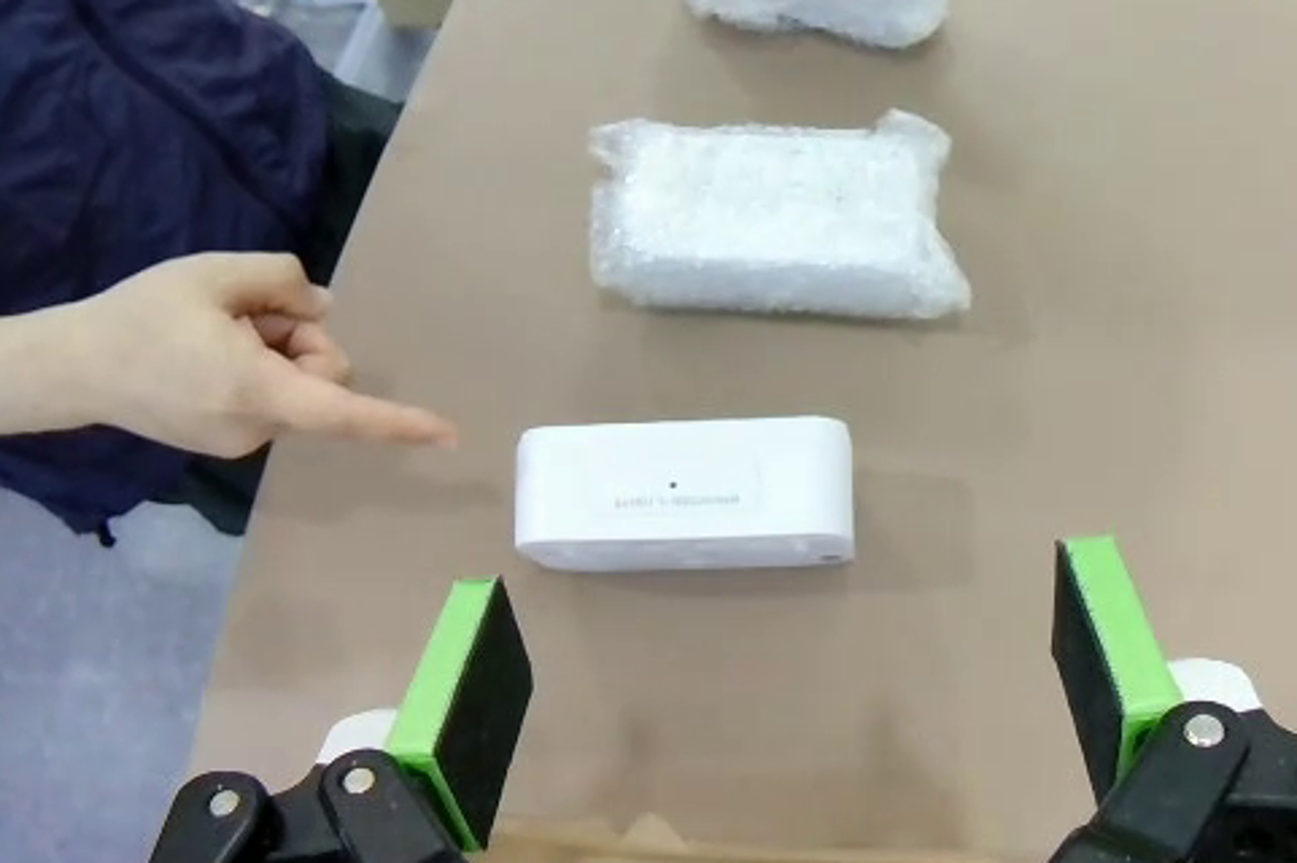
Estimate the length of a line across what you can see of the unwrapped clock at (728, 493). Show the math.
True size: about 13.4 cm
Edges: (512, 502), (854, 489)
Apparent size = sqrt((854 - 512)^2 + (502 - 489)^2) = 342 px
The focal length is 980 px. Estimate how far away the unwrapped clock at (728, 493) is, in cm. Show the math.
Depth = focal length * true size / apparent size = 980 * 13.4 / 342 = 38.4 cm
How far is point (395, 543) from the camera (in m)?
0.44
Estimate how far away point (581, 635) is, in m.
0.41
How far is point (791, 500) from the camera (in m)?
0.36
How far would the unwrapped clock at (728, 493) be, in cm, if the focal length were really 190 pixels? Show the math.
Depth = focal length * true size / apparent size = 190 * 13.4 / 342 = 7.4 cm
